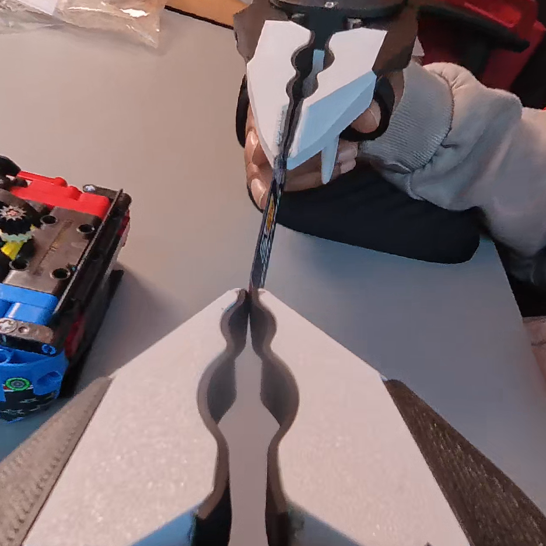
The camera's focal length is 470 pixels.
Is point 507,112 more in the foreground than the thin dark sticker strip at pixel 264,238? (Y/N)
Answer: N
Nearer to camera: point 515,410, or point 58,509?
Answer: Point 58,509
Work out whether point 208,401 or point 360,79 is the more distant one.
Answer: Point 360,79
